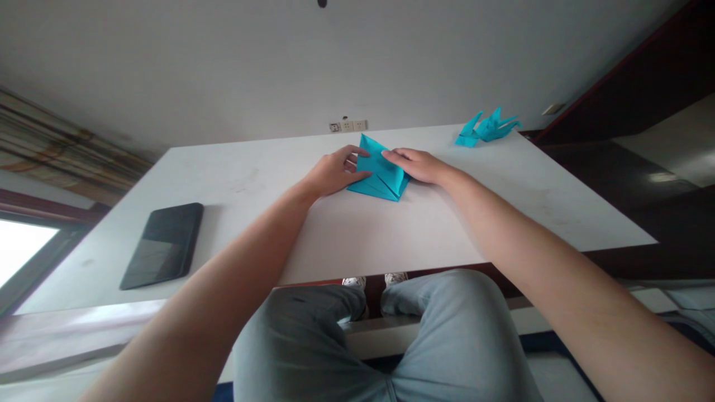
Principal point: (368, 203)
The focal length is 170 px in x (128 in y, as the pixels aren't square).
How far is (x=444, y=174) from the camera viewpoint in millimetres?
290

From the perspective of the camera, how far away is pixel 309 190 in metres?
0.266

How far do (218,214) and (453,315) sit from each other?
1.744ft

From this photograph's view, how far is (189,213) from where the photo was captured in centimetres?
29.3

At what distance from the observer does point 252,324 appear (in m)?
0.338

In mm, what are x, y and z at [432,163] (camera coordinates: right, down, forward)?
(112, -93, 304)

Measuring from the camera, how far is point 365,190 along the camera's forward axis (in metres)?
0.328

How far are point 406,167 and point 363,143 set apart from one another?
10.8cm

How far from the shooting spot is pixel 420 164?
0.304 meters

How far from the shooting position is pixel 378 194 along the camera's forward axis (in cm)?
32.0

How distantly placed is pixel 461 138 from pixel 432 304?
52.8cm

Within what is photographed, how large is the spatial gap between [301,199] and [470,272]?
0.436 m

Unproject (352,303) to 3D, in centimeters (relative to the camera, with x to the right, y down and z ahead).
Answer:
(-6.1, 48.7, 64.2)

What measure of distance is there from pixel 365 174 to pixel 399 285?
605 millimetres

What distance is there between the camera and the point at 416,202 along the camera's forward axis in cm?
30.8

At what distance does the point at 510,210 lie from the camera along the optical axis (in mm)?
233

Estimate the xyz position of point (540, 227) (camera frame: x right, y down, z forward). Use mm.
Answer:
(214, 39, 215)
